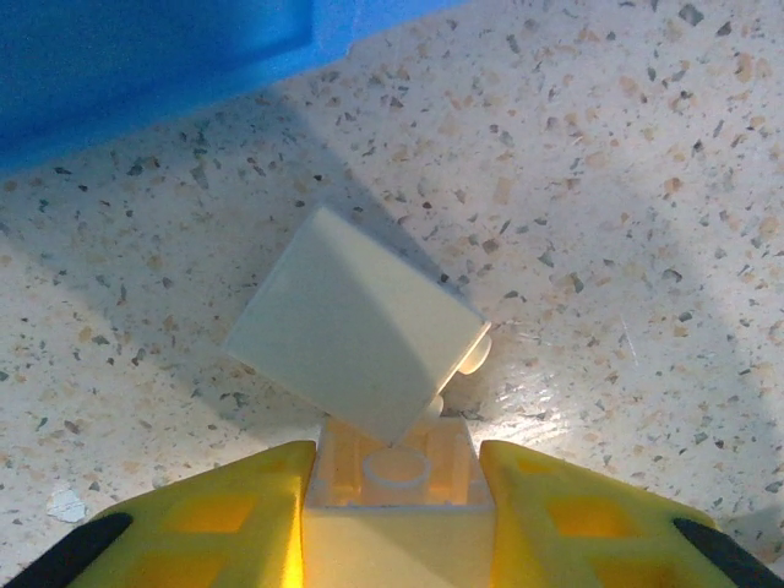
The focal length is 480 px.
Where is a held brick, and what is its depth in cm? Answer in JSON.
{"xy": [392, 490], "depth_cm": 8.1}
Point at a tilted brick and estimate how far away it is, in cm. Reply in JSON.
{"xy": [355, 325], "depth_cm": 8.5}
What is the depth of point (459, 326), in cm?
8.7
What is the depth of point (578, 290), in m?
0.103
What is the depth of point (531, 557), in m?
0.060
